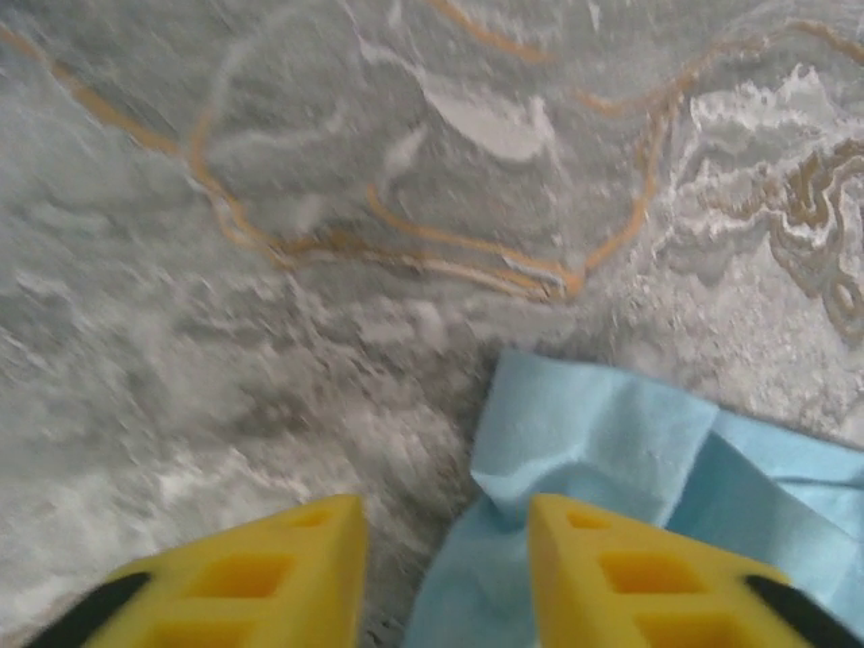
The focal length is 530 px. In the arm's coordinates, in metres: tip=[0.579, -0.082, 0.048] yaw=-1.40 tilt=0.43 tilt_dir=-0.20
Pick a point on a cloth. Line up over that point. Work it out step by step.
Cloth: at (623, 442)
Spot straight below the gripper: (429, 480)
Gap right in the image ~ 0.036 m
Gap up in the image ~ 0.011 m
Image right, in the arm's axes = (cos(yaw), sin(yaw)) = (cos(-1.40), sin(-1.40)) = (0.170, -0.985)
Image up, in the arm's axes = (-sin(yaw), cos(yaw)) = (0.985, 0.170)
Move = gap right * image right + gap up * image up = 0.036 * (0.170, -0.985) + 0.011 * (0.985, 0.170) = (0.017, -0.034) m
New position = tip + move = (0.579, -0.082) + (0.017, -0.034) = (0.596, -0.116) m
Distance to move = sqrt(0.017**2 + (-0.034)**2) = 0.038 m
Already lined up (within 0.02 m)? 0.038 >= 0.02, so no
